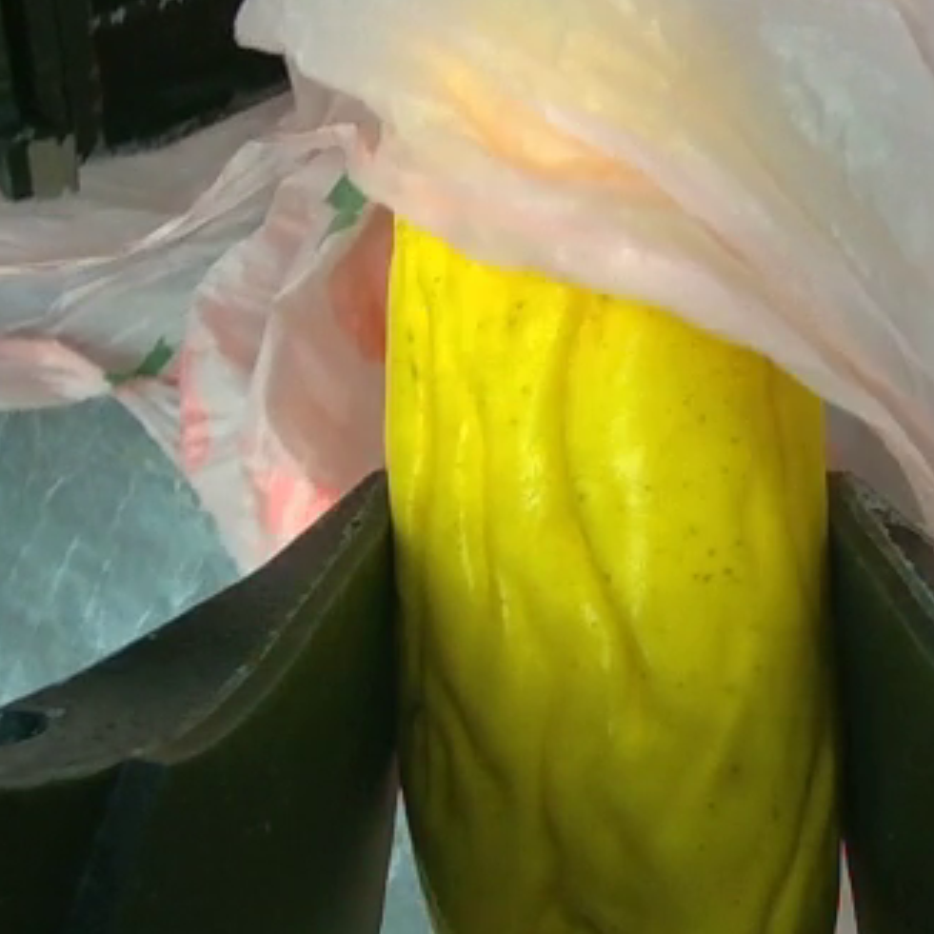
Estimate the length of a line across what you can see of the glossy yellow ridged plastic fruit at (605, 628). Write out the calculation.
Physical size ≈ 4.0 cm
Endpoints: (405, 638), (827, 619)
Size in the image = √((827 − 405)² + (638 − 619)²) = 422 px
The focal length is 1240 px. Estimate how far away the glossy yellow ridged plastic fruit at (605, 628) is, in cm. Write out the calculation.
Distance = focal length × physical size ÷ size in the image = 1240 × 4.0 ÷ 422 = 11.8 cm
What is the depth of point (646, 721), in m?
0.11
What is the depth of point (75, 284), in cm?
23.3
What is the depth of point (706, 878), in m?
0.10
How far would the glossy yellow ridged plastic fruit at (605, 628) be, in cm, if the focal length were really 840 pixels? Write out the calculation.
Distance = focal length × physical size ÷ size in the image = 840 × 4.0 ÷ 422 = 8.0 cm
